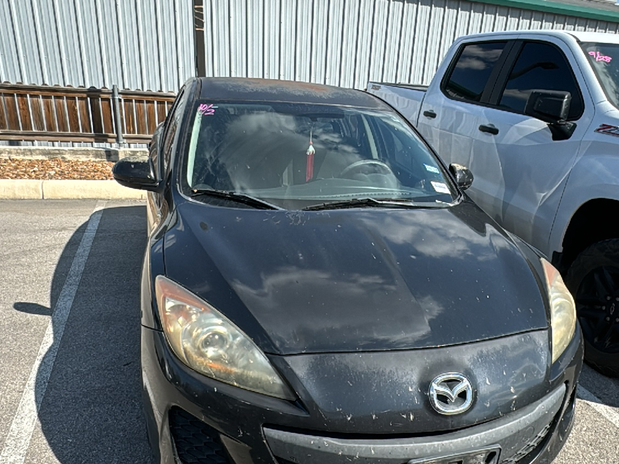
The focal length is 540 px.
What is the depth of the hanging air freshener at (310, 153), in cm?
306.1
